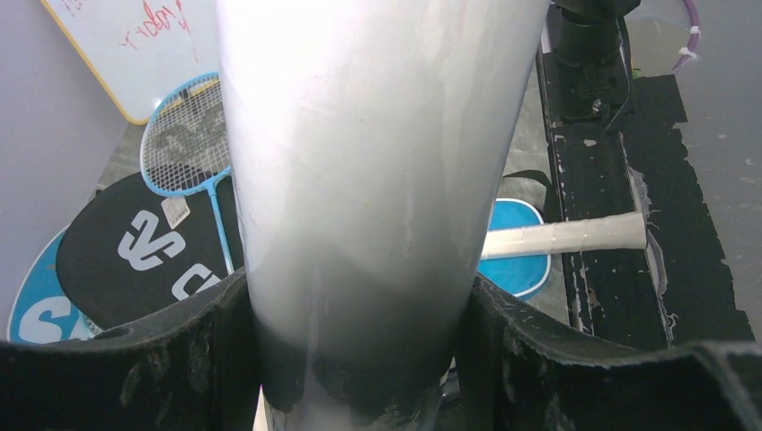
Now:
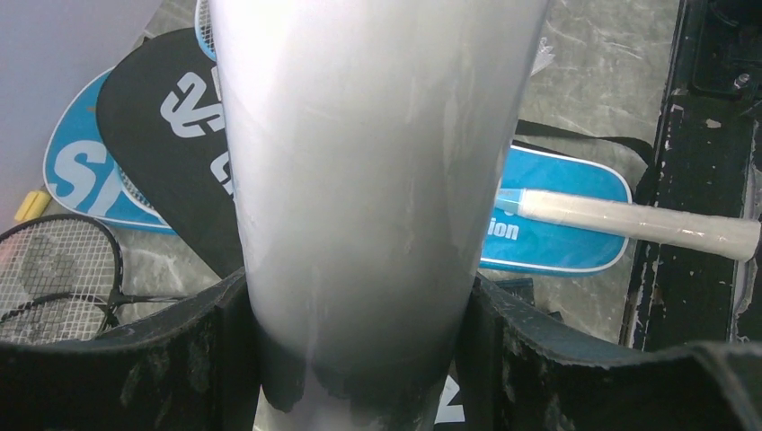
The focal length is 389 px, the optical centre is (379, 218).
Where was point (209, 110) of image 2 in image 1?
[164, 240]
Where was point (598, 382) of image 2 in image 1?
on the gripper
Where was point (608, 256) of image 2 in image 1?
[539, 275]
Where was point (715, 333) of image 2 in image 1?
[650, 318]
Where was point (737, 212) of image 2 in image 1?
[631, 208]
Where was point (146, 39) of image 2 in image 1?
[98, 192]
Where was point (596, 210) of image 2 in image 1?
[513, 238]
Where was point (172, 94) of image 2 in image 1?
[127, 234]
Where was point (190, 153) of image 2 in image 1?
[150, 283]
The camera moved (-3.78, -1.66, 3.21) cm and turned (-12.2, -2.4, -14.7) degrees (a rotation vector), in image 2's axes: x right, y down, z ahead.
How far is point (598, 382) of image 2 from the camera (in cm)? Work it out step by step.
Match in image 1: it moves with the camera, so can't triangulate
Depth by eye ≈ 4.8 cm
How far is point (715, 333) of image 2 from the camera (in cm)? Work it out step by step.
Match in image 1: (650, 318)
Lens distortion: small
With the camera's turn undone = (650, 318) rotated by (12.2, 2.4, 14.7) degrees = (637, 301)
Disparity in x = 637 − 715 = -78 px
Pixels from centre = 637 − 379 = 258 px
Depth = (focal length × move right − pixels from centre × move ahead) / disparity = (389 × (-3.78) − 258 × 3.21) / (-78) = (-1470.42 − 828.18) / (-78) = -2298.6 / (-78) = 29.5 cm
